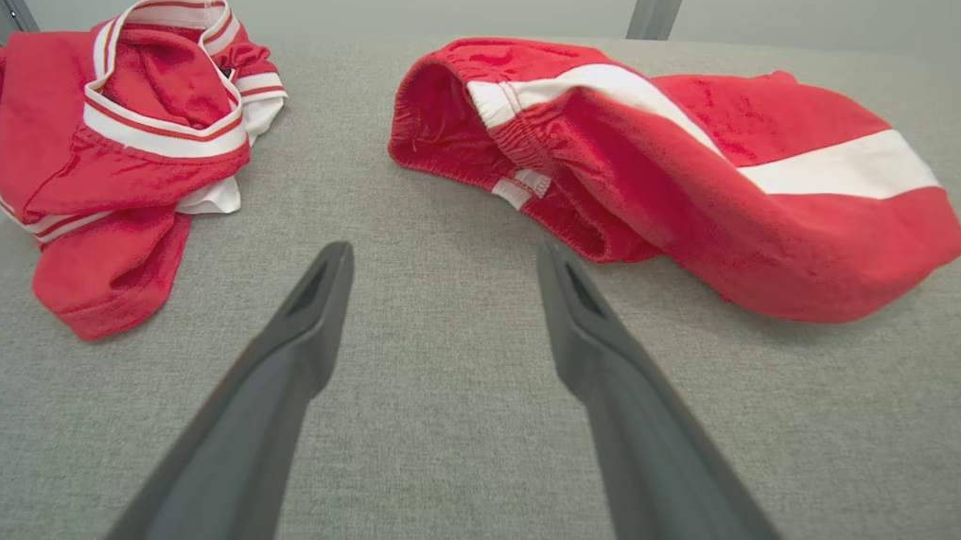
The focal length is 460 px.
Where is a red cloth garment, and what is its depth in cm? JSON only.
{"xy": [109, 116], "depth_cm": 23.6}
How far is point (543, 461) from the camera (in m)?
0.19
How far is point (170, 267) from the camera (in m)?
0.24
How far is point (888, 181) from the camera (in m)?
0.22
